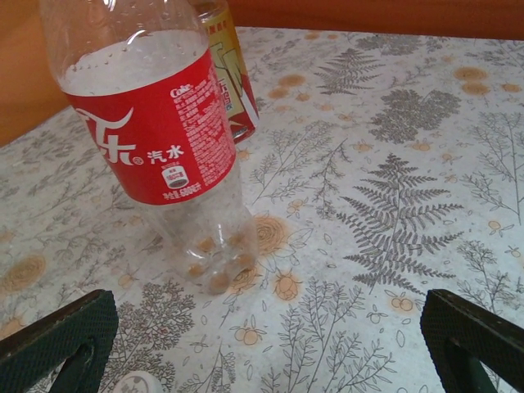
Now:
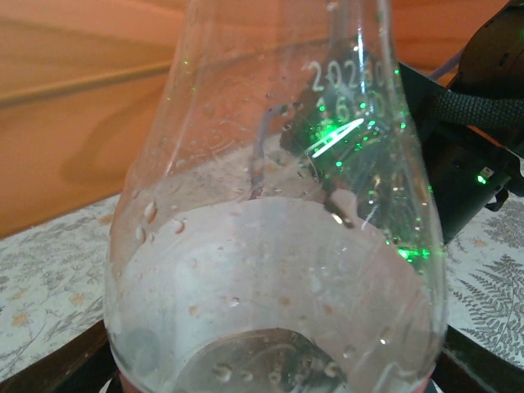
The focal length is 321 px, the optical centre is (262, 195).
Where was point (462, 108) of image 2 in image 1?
moved
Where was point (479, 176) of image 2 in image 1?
moved
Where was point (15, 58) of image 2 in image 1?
out of view
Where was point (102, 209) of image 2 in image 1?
out of view
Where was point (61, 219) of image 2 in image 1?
out of view
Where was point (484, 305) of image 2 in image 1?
[369, 221]
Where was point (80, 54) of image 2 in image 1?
out of view
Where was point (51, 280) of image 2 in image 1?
out of view
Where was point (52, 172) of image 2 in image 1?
out of view
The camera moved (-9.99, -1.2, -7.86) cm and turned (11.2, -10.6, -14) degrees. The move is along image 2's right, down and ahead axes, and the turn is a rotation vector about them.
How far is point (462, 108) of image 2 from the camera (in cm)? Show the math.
In image 1: it moved, so can't triangulate
Depth ~ 15.5 cm
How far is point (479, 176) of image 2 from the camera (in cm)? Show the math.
In image 1: it moved, so can't triangulate
Depth ~ 16.7 cm
